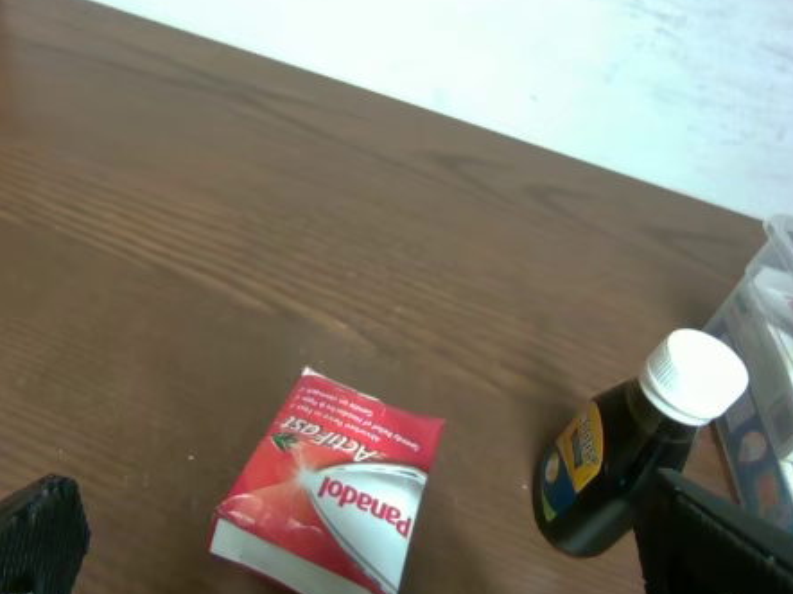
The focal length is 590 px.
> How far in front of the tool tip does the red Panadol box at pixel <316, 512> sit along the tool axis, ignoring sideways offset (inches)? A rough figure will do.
4 in
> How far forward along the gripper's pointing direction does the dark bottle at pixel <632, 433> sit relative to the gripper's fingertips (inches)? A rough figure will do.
4 in
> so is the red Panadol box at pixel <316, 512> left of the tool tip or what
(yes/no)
yes
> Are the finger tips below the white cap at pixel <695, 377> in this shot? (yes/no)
yes
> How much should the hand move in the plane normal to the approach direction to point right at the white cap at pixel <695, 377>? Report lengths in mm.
right 122 mm; down 42 mm
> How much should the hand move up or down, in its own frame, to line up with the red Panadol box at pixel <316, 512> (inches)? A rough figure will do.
down 4 in
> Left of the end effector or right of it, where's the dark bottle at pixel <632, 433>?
right
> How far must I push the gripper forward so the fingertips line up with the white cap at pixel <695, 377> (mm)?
99 mm
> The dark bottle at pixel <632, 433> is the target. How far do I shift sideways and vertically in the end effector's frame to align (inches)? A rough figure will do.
right 4 in; down 3 in
